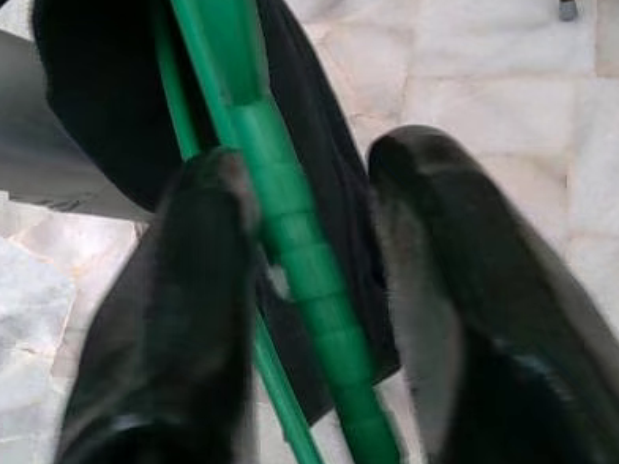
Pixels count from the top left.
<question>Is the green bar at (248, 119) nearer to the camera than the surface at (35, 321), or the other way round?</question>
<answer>the green bar at (248, 119)</answer>
